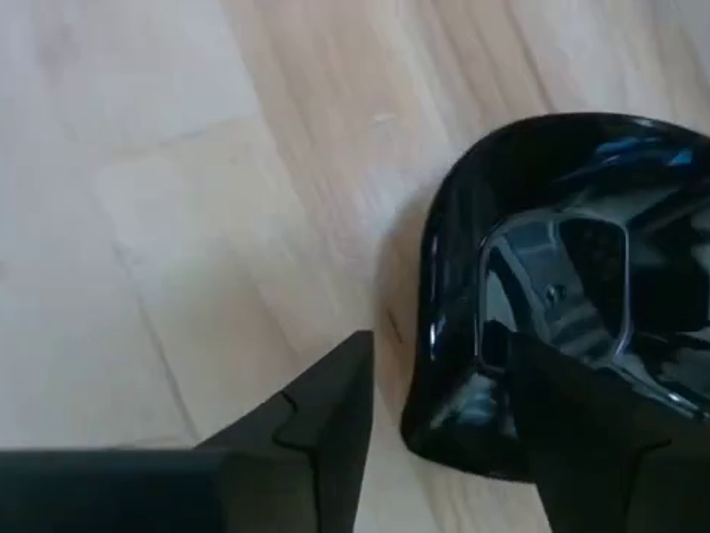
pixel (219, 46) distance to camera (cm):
12.4
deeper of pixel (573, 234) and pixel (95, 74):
pixel (95, 74)
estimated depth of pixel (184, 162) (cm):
12.2
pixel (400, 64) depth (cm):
12.9
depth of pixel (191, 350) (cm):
11.9
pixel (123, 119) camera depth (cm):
12.1
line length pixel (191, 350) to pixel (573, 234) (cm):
9.2
